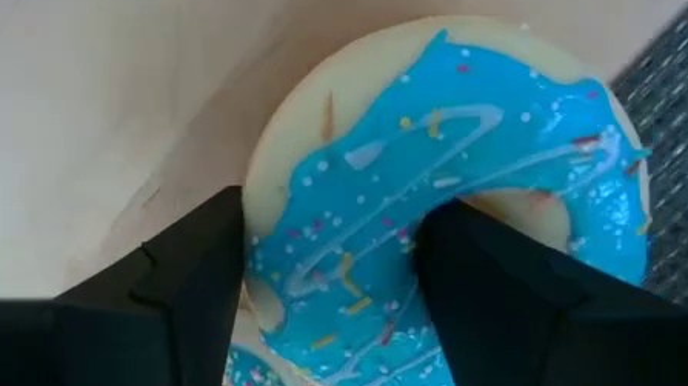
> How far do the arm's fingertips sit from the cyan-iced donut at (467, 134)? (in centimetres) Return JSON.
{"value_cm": 3.8}
